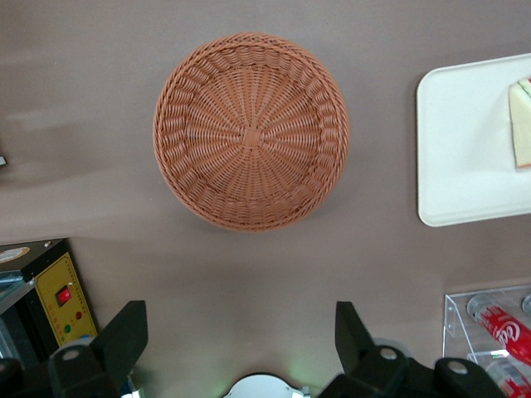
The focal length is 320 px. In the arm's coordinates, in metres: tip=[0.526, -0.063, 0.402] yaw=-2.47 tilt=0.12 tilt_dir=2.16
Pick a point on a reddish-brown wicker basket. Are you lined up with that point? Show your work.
Reddish-brown wicker basket: at (251, 120)
Going straight down, the gripper lands at: (261, 169)
Offset right in the image ≈ -0.013 m
Offset up in the image ≈ 0.080 m
Image right, in the arm's axes = (cos(yaw), sin(yaw)) = (cos(-2.47), sin(-2.47)) = (-0.783, -0.622)
Image up, in the arm's axes = (-sin(yaw), cos(yaw)) = (0.622, -0.783)
Move = offset right × image right + offset up × image up = -0.013 × (-0.783, -0.622) + 0.080 × (0.622, -0.783) = (0.060, -0.055) m
Target = tip + move = (0.526, -0.063) + (0.060, -0.055) = (0.586, -0.118) m
Distance to move = √(0.060² + (-0.055)²) = 0.081 m
Lined up (within 0.02 m)? 0.081 ≥ 0.02, so no
